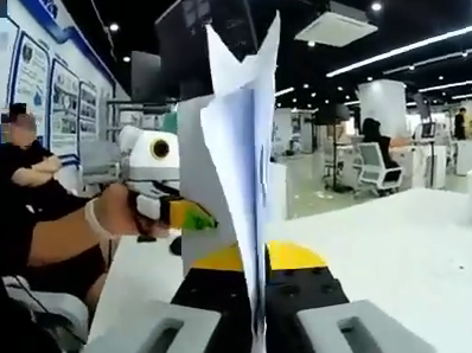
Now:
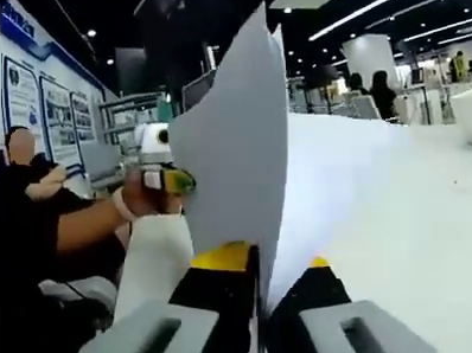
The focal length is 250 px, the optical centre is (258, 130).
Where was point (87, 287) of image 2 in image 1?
[56, 303]
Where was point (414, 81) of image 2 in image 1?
[424, 134]
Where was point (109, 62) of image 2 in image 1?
[126, 59]
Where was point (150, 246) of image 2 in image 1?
[129, 282]
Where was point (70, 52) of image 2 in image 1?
[89, 41]
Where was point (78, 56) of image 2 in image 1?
[97, 46]
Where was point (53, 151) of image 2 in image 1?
[52, 137]
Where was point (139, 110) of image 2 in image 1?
[145, 114]
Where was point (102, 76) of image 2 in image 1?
[116, 71]
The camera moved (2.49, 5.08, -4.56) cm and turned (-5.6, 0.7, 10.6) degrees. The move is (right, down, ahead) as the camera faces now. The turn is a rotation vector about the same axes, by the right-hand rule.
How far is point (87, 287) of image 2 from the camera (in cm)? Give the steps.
Match in image 1: (56, 303)
Lens distortion: too large to triangulate
Estimated depth: about 37.0 cm
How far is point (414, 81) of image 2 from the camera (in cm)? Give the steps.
Match in image 1: (424, 134)
Lens distortion: too large to triangulate
Estimated depth: about 301.7 cm
